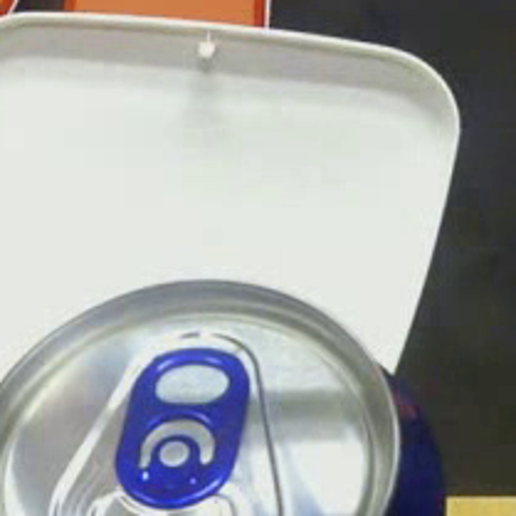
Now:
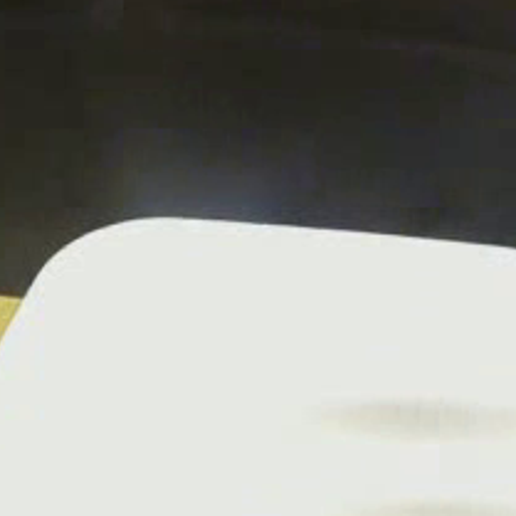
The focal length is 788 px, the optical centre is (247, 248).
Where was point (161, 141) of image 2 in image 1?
hidden
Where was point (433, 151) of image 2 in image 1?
hidden
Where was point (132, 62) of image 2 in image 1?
hidden
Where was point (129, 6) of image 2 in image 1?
hidden
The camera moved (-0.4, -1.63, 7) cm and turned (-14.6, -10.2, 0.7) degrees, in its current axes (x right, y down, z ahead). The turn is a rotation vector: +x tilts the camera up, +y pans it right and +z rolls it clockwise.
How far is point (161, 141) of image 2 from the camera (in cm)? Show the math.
Same point in image 1: hidden, so can't triangulate
Depth ≈ 42.2 cm
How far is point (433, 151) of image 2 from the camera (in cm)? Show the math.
Same point in image 1: hidden, so can't triangulate
Depth ≈ 40.2 cm
